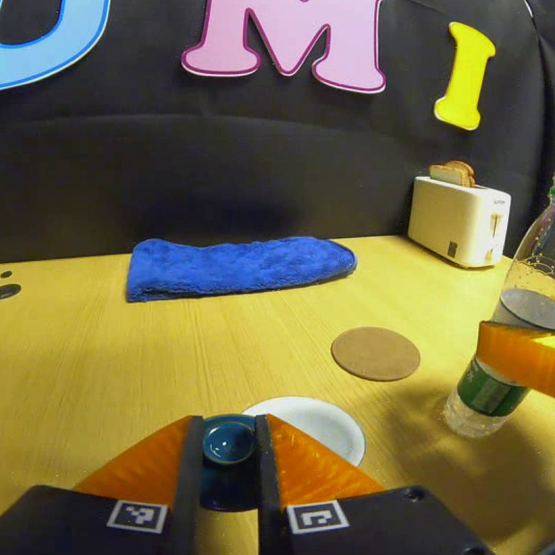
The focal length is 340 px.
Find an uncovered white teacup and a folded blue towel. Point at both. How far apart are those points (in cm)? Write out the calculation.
Uncovered white teacup: at (230, 443), depth ≈ 11.8 cm
Folded blue towel: at (237, 267), depth ≈ 53.2 cm
Difference across the image ≈ 8.3 cm
Depth difference = 53.2 - 11.8 = 41.4 cm
Total distance = √(difference across the image² + depth difference²) = √(8.3² + 41.4²) = 42.2 cm
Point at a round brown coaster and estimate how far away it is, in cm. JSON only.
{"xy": [376, 353], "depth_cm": 31.9}
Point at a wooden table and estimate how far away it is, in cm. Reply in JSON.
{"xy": [55, 366], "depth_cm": 30.0}
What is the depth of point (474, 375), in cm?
19.0
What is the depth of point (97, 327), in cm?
37.9
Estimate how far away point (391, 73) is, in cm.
47.7
